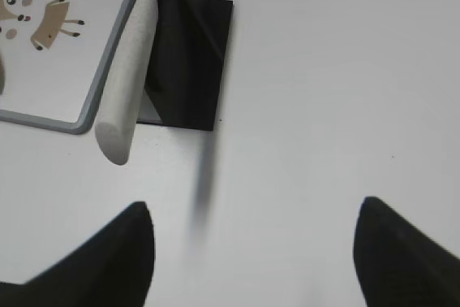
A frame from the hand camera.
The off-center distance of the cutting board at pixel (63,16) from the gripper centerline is 19.9 centimetres to the left.
